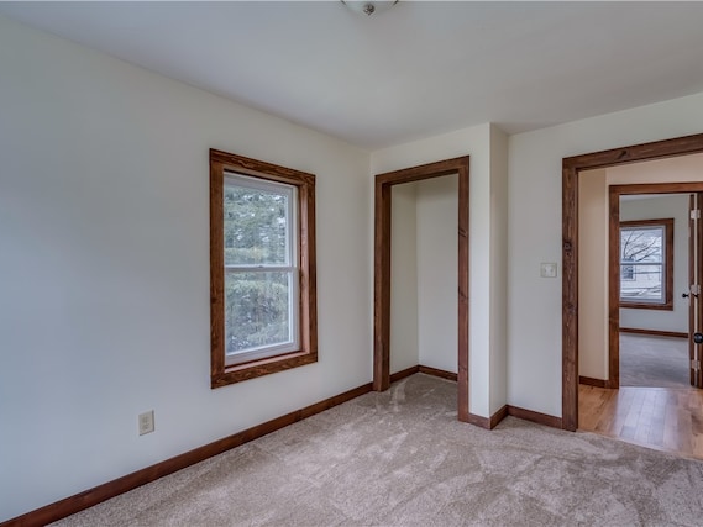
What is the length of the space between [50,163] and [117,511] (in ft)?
5.94

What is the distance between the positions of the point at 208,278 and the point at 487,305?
2.08 metres

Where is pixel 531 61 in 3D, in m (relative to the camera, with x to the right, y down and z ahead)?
(0.99, -1.11, 1.99)

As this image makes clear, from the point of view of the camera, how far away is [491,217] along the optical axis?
288 centimetres

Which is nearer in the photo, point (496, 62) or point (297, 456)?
point (496, 62)

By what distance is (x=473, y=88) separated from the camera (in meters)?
2.32

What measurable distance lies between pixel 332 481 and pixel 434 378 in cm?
222

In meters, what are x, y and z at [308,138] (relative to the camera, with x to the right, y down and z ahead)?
(-0.36, -1.05, 3.14)

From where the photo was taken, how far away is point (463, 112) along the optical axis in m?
2.70

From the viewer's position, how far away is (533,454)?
2.44 metres

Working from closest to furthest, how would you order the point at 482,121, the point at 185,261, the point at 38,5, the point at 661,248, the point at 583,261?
the point at 38,5 → the point at 185,261 → the point at 482,121 → the point at 583,261 → the point at 661,248

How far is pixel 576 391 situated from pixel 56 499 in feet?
10.9

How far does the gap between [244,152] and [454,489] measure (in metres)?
2.56

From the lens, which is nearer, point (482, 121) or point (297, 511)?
point (297, 511)

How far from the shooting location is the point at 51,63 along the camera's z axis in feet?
6.28

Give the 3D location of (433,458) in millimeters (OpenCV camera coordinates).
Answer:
(542, 1291, 2428)

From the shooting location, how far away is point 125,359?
2.13 m

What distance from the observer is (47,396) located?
6.20 ft

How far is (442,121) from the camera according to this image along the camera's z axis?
2880 millimetres

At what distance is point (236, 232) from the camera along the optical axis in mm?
2769

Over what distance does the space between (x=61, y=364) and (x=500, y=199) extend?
3.09 m

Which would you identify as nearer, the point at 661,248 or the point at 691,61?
the point at 691,61

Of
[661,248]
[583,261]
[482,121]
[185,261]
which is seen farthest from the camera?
[661,248]
